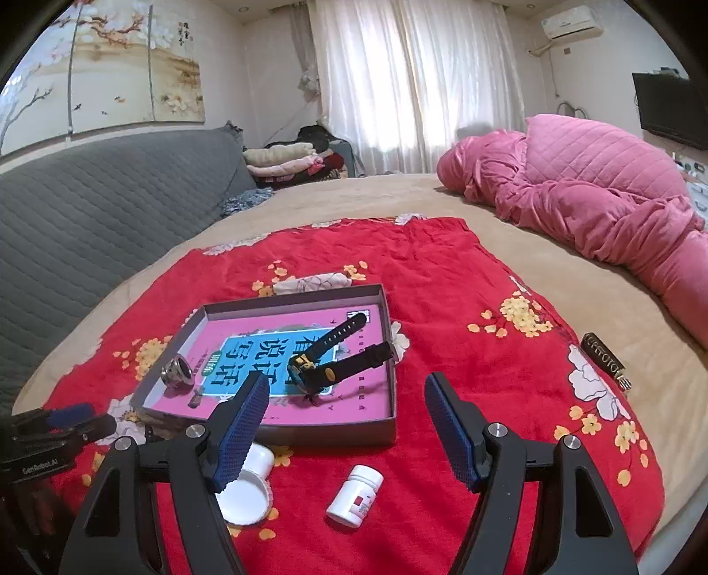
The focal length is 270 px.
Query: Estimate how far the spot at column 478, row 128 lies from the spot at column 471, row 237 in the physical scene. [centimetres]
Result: About 262.3 centimetres, straight-line.
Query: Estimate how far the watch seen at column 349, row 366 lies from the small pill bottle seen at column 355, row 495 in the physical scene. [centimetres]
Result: About 11.7 centimetres, straight-line.
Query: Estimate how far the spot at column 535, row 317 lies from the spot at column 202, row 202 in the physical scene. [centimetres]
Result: About 144.8 centimetres, straight-line.
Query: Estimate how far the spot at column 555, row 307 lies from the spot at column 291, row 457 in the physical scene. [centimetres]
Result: About 40.5 centimetres, straight-line.
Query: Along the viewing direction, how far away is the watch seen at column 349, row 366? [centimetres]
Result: It's 24.6 centimetres away.
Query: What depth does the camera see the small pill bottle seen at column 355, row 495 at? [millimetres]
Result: It's 158 millimetres away.
